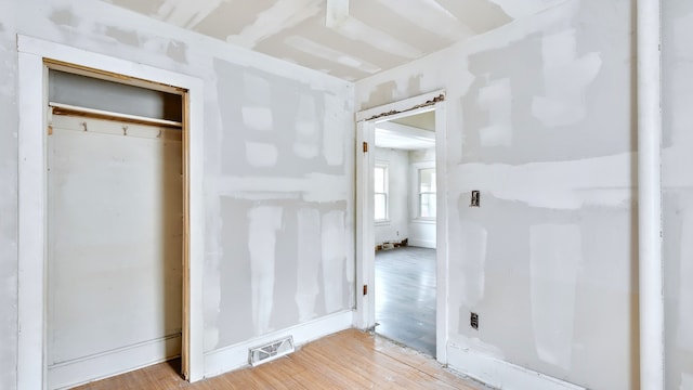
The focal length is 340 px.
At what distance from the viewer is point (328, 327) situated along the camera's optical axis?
10.4 feet

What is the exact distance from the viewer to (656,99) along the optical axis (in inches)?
65.0

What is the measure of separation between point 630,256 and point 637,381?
2.15ft

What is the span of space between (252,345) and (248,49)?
7.56 ft

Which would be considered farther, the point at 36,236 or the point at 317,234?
the point at 317,234

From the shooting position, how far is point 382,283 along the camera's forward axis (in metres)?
4.96

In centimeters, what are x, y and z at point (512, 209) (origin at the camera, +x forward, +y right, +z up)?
(224, 110, -10)

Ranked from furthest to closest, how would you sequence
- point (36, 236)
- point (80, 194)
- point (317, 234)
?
1. point (317, 234)
2. point (80, 194)
3. point (36, 236)

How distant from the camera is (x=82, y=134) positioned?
7.73ft

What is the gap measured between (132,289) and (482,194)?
2690 millimetres

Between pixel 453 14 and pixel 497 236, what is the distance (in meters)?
1.47

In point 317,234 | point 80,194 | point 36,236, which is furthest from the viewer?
point 317,234

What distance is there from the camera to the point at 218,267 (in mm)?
2496

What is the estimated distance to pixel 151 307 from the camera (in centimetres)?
264

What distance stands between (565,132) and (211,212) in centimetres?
238

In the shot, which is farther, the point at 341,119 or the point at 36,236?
the point at 341,119

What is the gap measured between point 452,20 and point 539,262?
1639mm

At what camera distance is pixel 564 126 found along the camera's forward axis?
6.58 ft

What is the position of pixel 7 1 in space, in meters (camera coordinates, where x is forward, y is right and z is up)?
(1.75, -1.75, 1.00)

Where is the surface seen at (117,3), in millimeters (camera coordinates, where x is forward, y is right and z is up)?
(2010, -1361, 1136)

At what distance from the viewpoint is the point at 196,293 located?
2.38m

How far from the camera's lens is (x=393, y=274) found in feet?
17.9

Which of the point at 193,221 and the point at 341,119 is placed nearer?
the point at 193,221
